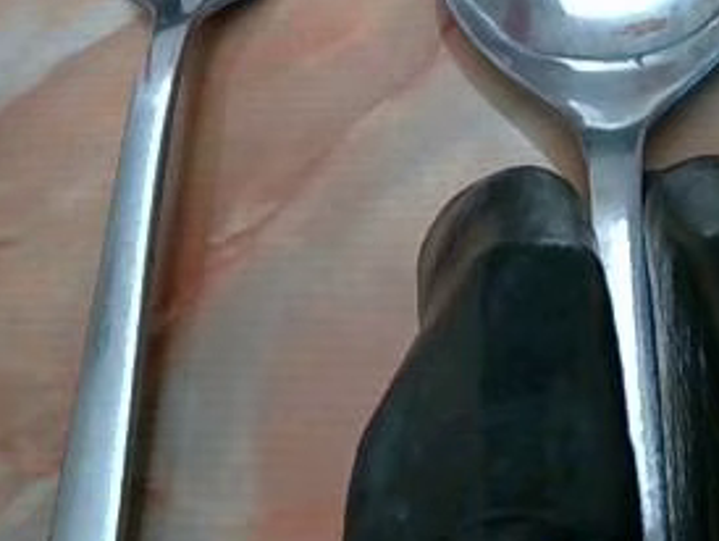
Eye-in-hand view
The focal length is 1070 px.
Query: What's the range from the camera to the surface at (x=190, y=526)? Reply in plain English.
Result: The camera depth at the surface at (x=190, y=526) is 0.101 meters.
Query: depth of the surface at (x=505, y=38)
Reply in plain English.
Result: The camera depth at the surface at (x=505, y=38) is 0.122 meters.
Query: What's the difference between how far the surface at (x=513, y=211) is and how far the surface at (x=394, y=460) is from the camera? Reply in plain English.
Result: Relative to the surface at (x=394, y=460), the surface at (x=513, y=211) is further back by 0.027 meters.
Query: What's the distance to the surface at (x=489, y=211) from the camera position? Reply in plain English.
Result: Relative to the camera, the surface at (x=489, y=211) sits at a depth of 0.100 meters.
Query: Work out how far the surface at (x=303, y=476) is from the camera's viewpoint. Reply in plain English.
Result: The camera is separated from the surface at (x=303, y=476) by 0.101 meters.
